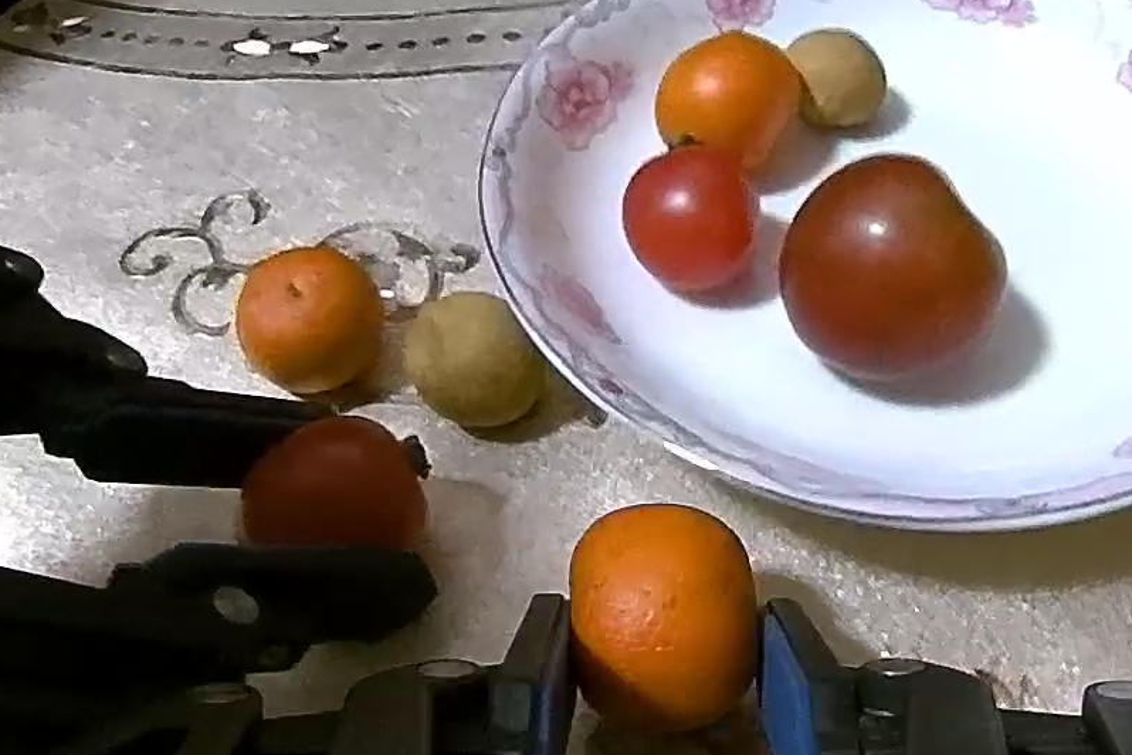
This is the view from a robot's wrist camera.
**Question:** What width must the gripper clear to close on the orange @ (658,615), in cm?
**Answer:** Around 2.4 centimeters across.

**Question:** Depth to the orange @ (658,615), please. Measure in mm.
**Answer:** Depth: 131 millimeters.

